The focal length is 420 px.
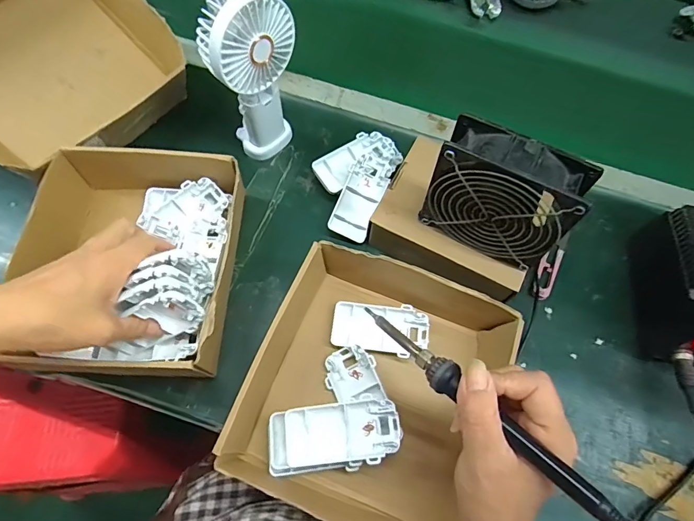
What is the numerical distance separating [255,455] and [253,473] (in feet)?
0.060

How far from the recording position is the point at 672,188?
18.64 inches

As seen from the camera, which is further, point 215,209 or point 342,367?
point 215,209

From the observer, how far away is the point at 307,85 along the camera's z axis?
1.805 feet

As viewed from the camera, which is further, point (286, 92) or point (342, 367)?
point (286, 92)

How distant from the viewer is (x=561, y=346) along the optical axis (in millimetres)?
433

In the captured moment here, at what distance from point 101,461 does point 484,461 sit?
62.7 centimetres

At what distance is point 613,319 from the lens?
0.453 metres

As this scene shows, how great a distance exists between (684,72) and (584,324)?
0.416m

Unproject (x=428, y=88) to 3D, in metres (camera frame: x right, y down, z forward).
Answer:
(0.135, -0.285, 0.684)

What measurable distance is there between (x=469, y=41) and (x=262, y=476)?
0.648 metres

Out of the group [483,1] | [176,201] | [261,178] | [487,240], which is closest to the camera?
[487,240]

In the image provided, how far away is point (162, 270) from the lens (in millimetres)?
341

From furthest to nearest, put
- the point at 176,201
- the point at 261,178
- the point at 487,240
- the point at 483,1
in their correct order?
the point at 483,1
the point at 261,178
the point at 176,201
the point at 487,240

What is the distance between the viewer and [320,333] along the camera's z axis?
428 millimetres

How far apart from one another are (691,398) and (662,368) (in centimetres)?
3.7

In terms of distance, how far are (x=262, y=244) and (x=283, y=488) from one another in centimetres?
24.1

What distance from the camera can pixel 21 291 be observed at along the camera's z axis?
0.958 ft

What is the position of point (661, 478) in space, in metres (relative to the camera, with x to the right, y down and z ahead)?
(0.295, 0.205, 0.383)

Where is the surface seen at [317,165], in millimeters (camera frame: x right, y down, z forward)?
(-33, -110, 479)

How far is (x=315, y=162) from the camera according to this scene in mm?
479

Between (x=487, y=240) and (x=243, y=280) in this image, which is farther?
(x=243, y=280)

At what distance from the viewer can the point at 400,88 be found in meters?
0.687
